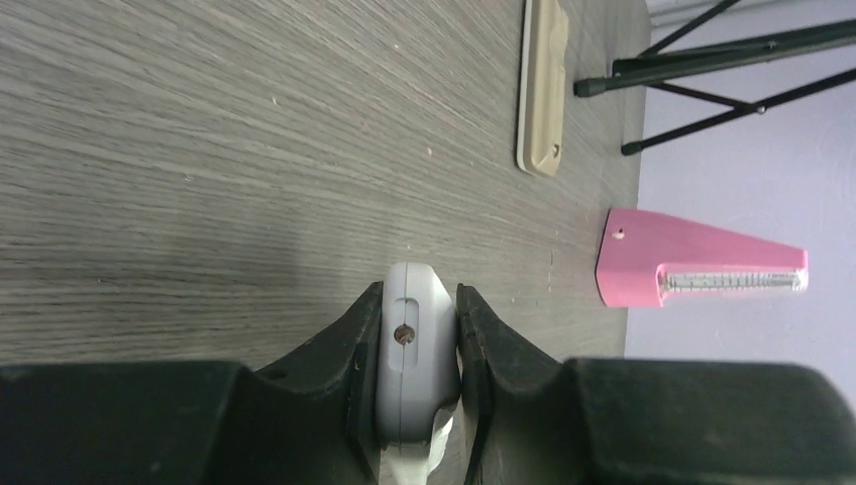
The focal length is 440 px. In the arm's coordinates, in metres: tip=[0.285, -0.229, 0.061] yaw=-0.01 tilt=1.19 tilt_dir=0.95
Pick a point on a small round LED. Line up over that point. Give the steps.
Small round LED: pixel (411, 338)
Going straight down, the gripper lands at: (321, 288)
Gap right in the picture: about -0.033 m (as if seen from straight overhead; perspective puts the point's pixel right of the landing spot)
Gap up in the picture: about -0.005 m
Picture right, in the arm's axes = (cos(yaw), sin(yaw)) = (cos(-0.01), sin(-0.01)) = (1.000, -0.010)
Picture up, in the arm's axes = (-sin(yaw), cos(yaw)) = (0.010, 1.000)
Move = gap right * picture right + gap up * picture up = -0.033 * (1.000, -0.010) + (-0.005) * (0.010, 1.000) = (-0.033, -0.005) m
Target = tip + move = (0.285, -0.229) + (-0.033, -0.005) = (0.252, -0.234) m
Length of the move = sqrt((-0.033)^2 + (-0.005)^2) = 0.033 m
Lined up to begin with (within 0.02 m)? 0.033 >= 0.02, so no
